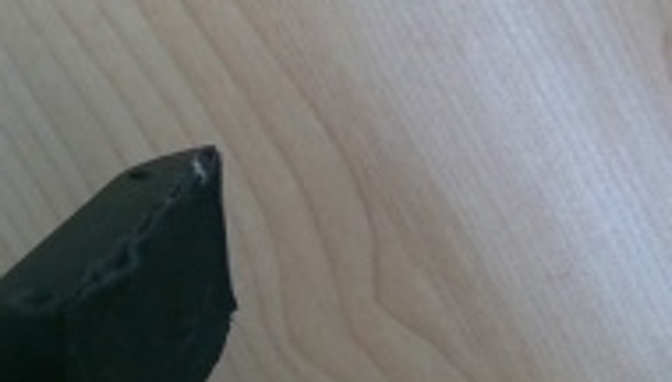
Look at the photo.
Checking point (221, 274) against point (549, 118), the farther from the camera turns out to be point (549, 118).
Taking depth into account, point (549, 118) and point (588, 90) are 14 mm apart.
The distance of point (61, 44) from point (221, 274) is about 138 mm.
